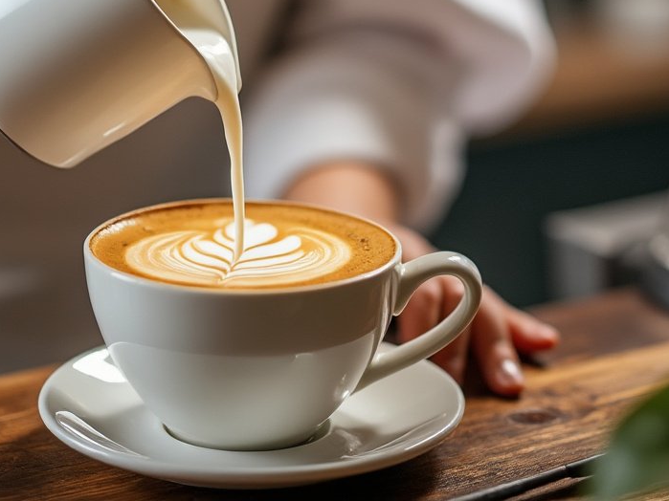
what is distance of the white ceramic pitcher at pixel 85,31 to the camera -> 65.6 cm
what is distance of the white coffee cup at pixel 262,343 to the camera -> 64.9 cm
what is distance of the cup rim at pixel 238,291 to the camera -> 64.4 cm
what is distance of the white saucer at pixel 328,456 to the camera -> 67.0 cm
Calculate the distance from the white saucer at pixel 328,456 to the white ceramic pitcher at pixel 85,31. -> 16.2 cm
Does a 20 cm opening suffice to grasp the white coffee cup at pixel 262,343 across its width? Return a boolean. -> true
